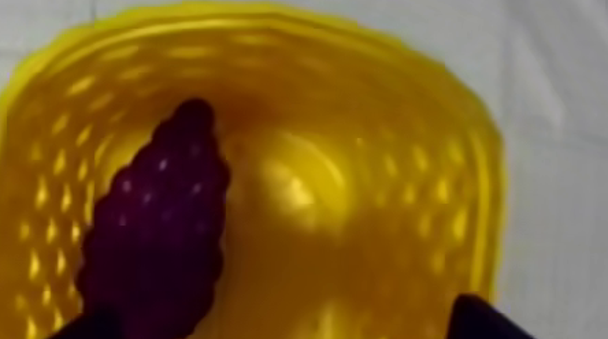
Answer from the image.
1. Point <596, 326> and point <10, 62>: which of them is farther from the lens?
point <596, 326>
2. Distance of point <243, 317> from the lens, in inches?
9.9 inches
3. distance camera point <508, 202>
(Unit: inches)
11.1 inches
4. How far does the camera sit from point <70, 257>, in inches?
7.3 inches
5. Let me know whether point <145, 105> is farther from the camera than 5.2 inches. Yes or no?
yes
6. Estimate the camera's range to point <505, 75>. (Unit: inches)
11.3 inches
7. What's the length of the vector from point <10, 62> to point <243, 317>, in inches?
7.1 inches
